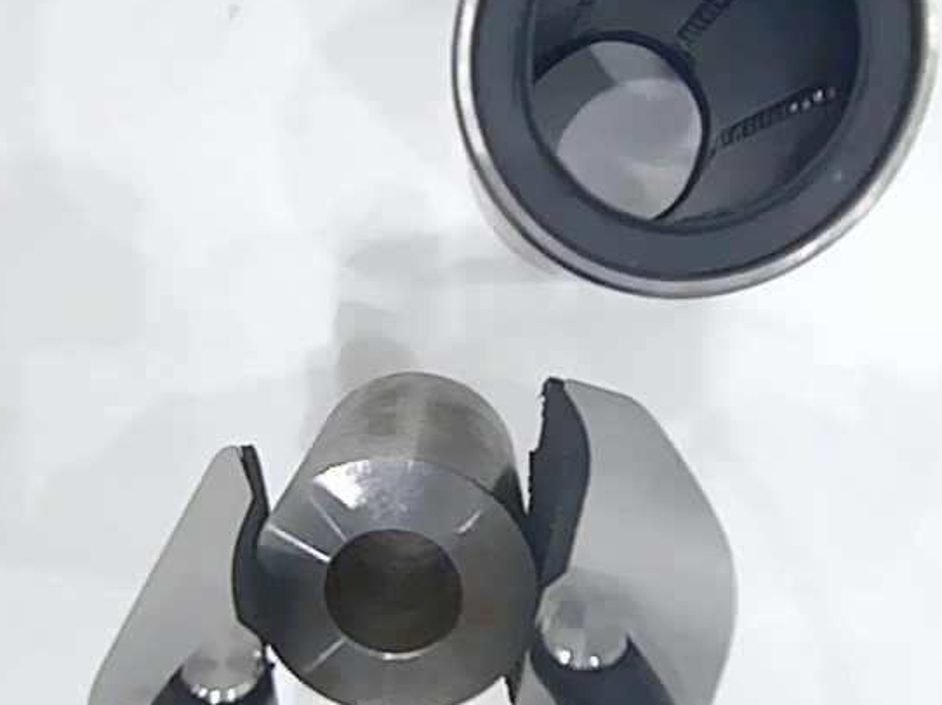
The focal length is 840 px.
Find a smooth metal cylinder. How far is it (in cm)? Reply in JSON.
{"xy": [393, 549], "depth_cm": 10.4}
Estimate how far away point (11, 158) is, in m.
0.167
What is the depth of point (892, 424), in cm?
16.0
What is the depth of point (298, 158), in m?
0.161
